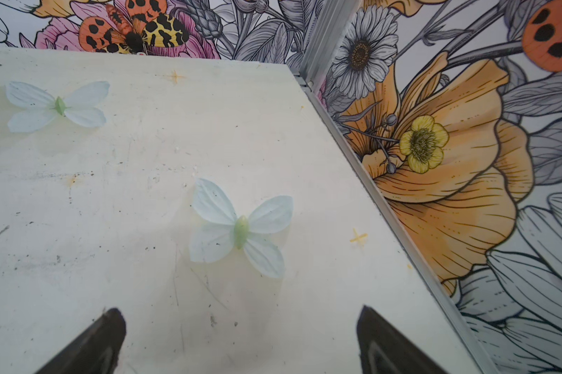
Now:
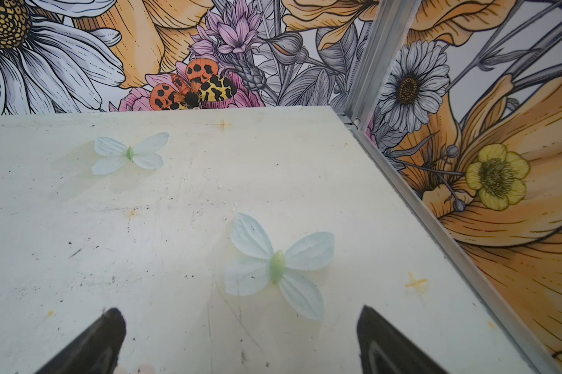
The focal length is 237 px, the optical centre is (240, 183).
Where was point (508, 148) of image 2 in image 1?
[435, 119]
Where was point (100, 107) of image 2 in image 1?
[6, 40]
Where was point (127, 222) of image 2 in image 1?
[67, 192]
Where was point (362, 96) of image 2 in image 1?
[317, 57]
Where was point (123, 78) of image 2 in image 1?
[37, 2]
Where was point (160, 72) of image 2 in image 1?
[90, 0]
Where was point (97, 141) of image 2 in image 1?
[9, 87]
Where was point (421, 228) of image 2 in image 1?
[363, 189]
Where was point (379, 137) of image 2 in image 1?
[330, 101]
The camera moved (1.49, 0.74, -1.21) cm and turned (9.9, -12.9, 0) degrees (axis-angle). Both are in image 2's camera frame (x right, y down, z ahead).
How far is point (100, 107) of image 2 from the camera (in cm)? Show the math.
Same point in image 1: (6, 40)
Lens distortion: small, but non-square pixels can throw off triangulation
Estimated depth ≈ 41.2 cm
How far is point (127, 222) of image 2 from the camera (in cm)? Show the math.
Same point in image 1: (67, 192)
Lens distortion: small
Without the rotation = (67, 192) rotated by (-9.9, 12.9, 0) degrees = (136, 230)
Parallax in x = 136 - 127 = 9 px, too small to triangulate
Estimated depth ≈ 24.5 cm
